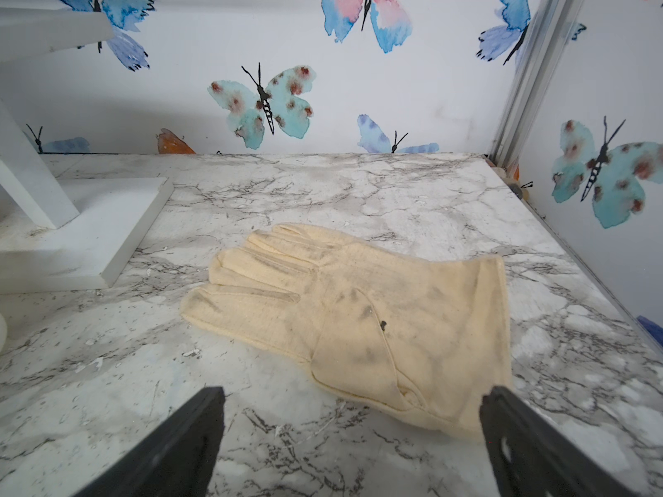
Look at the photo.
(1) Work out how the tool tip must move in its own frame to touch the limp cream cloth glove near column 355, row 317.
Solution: 0.006 m right, then 0.049 m down, then 0.102 m forward.
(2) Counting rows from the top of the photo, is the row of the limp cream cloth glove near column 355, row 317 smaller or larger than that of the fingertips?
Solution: Smaller.
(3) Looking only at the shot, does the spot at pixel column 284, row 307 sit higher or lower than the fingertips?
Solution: Higher.
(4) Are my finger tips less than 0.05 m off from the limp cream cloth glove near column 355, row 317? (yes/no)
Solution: No.
